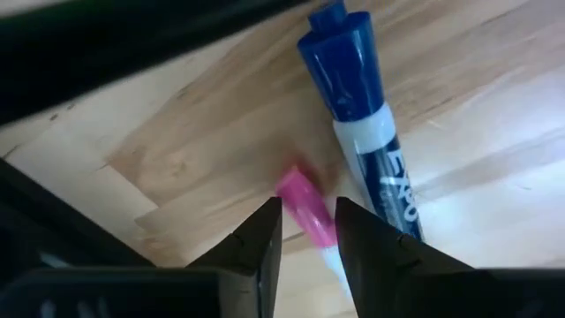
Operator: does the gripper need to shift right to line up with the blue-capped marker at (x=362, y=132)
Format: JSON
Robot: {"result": true}
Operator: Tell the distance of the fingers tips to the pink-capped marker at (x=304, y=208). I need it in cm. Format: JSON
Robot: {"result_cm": 0.5}
